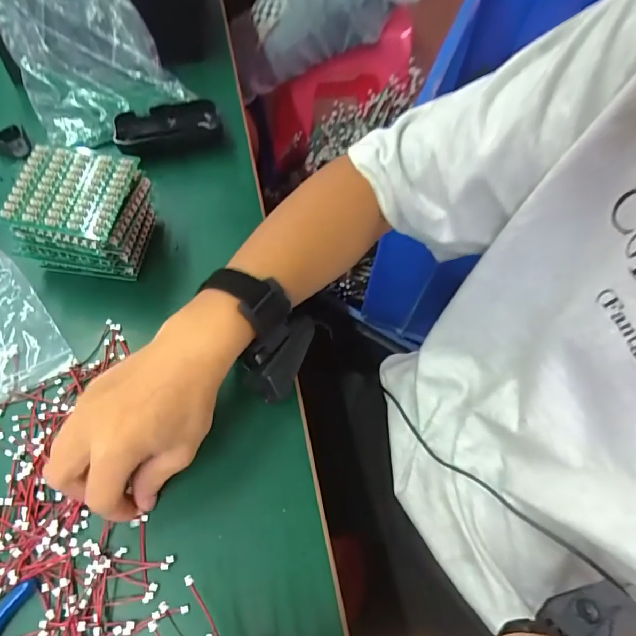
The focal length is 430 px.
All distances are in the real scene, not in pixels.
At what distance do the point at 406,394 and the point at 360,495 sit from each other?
0.438 ft

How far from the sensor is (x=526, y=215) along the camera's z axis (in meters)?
0.297

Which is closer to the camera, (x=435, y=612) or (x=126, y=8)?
(x=435, y=612)

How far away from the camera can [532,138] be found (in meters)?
0.274

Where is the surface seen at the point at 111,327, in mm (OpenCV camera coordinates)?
(-176, 9, 340)

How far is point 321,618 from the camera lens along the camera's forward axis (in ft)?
0.814

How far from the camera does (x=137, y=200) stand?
353 mm

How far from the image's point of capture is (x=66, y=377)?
312 millimetres

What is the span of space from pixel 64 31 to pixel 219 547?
53.2 cm

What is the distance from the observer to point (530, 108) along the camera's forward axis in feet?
0.899

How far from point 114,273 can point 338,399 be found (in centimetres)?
28.9

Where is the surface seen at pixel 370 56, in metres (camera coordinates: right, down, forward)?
(0.113, -0.637, 1.166)

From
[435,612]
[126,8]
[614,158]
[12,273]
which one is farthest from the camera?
[126,8]

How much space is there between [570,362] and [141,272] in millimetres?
334

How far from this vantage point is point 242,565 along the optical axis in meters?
0.263

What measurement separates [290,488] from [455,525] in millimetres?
200

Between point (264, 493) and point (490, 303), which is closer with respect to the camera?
point (264, 493)

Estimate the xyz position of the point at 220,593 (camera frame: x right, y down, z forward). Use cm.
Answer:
(-6.4, 17.8, 25.1)

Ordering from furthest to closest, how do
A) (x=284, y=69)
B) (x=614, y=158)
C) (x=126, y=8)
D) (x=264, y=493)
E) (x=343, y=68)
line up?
(x=343, y=68)
(x=284, y=69)
(x=126, y=8)
(x=264, y=493)
(x=614, y=158)

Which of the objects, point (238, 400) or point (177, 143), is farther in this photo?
point (177, 143)

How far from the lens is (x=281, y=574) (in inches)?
10.33

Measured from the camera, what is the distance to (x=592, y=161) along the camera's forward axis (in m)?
0.262

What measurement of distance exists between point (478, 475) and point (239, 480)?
228 millimetres
